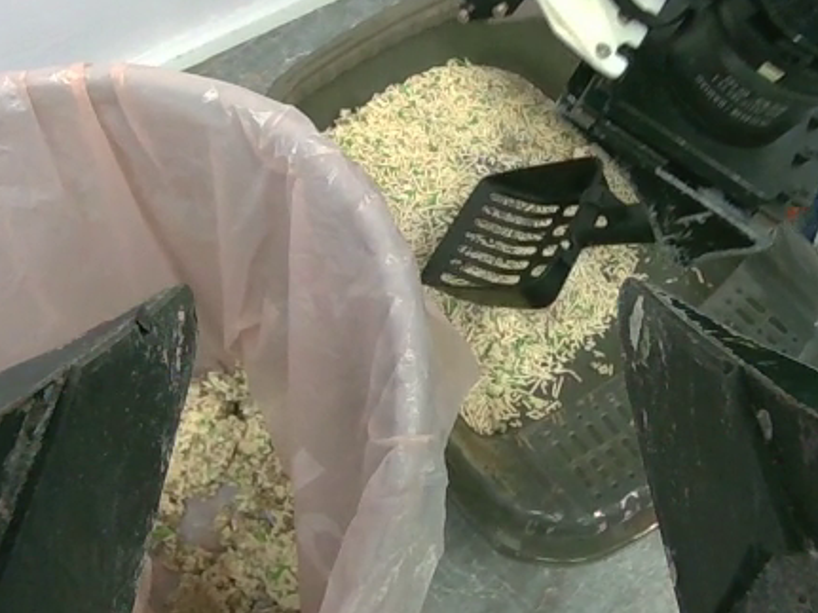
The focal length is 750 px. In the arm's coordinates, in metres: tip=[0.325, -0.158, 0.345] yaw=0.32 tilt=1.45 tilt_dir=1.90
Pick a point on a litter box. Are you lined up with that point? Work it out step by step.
Litter box: at (553, 490)
Going straight down, the gripper lands at: (427, 403)
Gap right in the picture ≈ 0.048 m
Gap up in the picture ≈ 0.019 m (measured parallel to the ground, though from here the point appears below the landing spot)
Picture right, in the arm's axes = (cos(yaw), sin(yaw)) = (cos(0.32), sin(0.32)) = (0.949, 0.315)
Picture up, in the arm's axes = (-sin(yaw), cos(yaw)) = (-0.315, 0.949)
Move = gap right × picture right + gap up × picture up = 0.048 × (0.949, 0.315) + 0.019 × (-0.315, 0.949) = (0.040, 0.033) m
New position = tip + move = (0.325, -0.158) + (0.040, 0.033) = (0.365, -0.125) m
Distance to move = √(0.040² + 0.033²) = 0.052 m
Lined up (within 0.02 m)? 0.052 ≥ 0.02, so no
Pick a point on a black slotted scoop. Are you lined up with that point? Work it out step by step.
Black slotted scoop: at (511, 245)
Going straight down, the gripper lands at: (427, 403)
Gap right in the picture ≈ 0.038 m
Gap up in the picture ≈ 0.165 m
Picture right, in the arm's axes = (cos(yaw), sin(yaw)) = (cos(0.32), sin(0.32)) = (0.949, 0.315)
Picture up, in the arm's axes = (-sin(yaw), cos(yaw)) = (-0.315, 0.949)
Move = gap right × picture right + gap up × picture up = 0.038 × (0.949, 0.315) + 0.165 × (-0.315, 0.949) = (-0.016, 0.169) m
New position = tip + move = (0.325, -0.158) + (-0.016, 0.169) = (0.309, 0.011) m
Distance to move = √((-0.016)² + 0.169²) = 0.170 m
Lined up (within 0.02 m)? 0.170 ≥ 0.02, so no
